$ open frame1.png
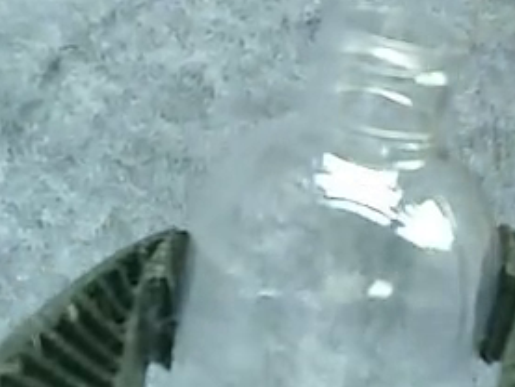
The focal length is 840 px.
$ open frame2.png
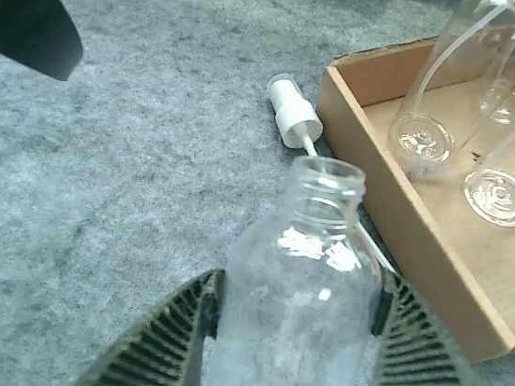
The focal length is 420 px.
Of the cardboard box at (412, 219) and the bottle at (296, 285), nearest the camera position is the bottle.
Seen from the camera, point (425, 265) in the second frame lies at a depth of 17.8cm.
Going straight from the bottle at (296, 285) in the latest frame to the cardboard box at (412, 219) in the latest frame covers 9.1cm.
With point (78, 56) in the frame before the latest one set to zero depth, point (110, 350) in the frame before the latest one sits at -8.6cm.
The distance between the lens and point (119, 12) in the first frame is 19.4cm.
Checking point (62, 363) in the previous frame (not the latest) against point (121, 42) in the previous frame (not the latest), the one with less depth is point (62, 363) in the previous frame (not the latest).
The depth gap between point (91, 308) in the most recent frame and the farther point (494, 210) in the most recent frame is 3.8cm.
